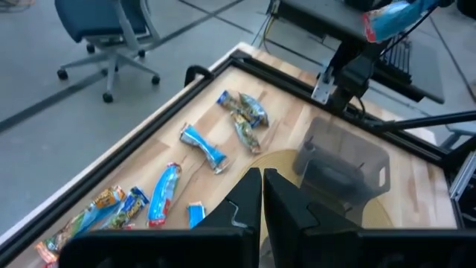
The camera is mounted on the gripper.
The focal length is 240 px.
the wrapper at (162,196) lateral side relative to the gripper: left
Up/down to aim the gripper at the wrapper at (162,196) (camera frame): down
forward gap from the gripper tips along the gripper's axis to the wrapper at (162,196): 261 millimeters
